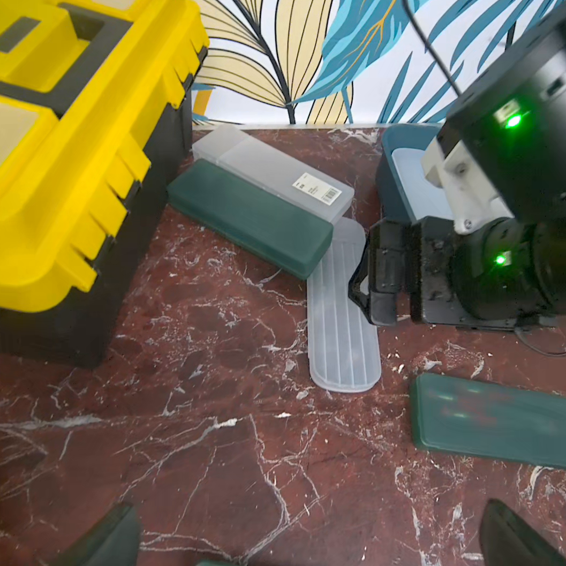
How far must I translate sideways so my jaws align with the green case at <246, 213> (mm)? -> Left by 71 millimetres
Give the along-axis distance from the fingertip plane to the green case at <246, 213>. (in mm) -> About 360 millimetres
